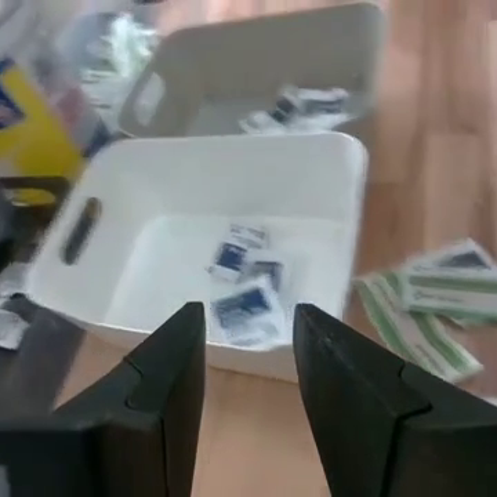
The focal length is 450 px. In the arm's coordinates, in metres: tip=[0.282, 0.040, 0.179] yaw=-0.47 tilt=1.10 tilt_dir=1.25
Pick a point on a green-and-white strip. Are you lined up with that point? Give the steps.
Green-and-white strip: pixel (413, 336)
Where the gripper would land if lowered straight down: (323, 496)
Gap right in the picture ≈ 0.066 m
Gap up in the picture ≈ 0.080 m
Picture right, in the arm's axes = (cos(yaw), sin(yaw)) = (cos(-0.47), sin(-0.47)) = (0.892, -0.453)
Picture up, in the arm's axes = (-sin(yaw), cos(yaw)) = (0.453, 0.892)
Move = gap right × picture right + gap up × picture up = 0.066 × (0.892, -0.453) + 0.080 × (0.453, 0.892) = (0.095, 0.041) m
Goal = tip + move = (0.282, 0.040) + (0.095, 0.041) = (0.377, 0.081) m
Length of the move = √(0.095² + 0.041²) = 0.103 m
Lined up (within 0.02 m)? 0.103 ≥ 0.02, so no
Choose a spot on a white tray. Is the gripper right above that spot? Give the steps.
White tray: pixel (171, 187)
Where the gripper would land if lowered straight down: (323, 496)
Gap right in the picture ≈ -0.078 m
Gap up in the picture ≈ 0.214 m
Picture right, in the arm's axes = (cos(yaw), sin(yaw)) = (cos(-0.47), sin(-0.47)) = (0.892, -0.453)
Picture up, in the arm's axes = (-sin(yaw), cos(yaw)) = (0.453, 0.892)
Move = gap right × picture right + gap up × picture up = -0.078 × (0.892, -0.453) + 0.214 × (0.453, 0.892) = (0.027, 0.226) m
Goal = tip + move = (0.282, 0.040) + (0.027, 0.226) = (0.309, 0.266) m
Length of the move = √(0.027² + 0.226²) = 0.228 m
Lined up (within 0.02 m)? 0.228 ≥ 0.02, so no
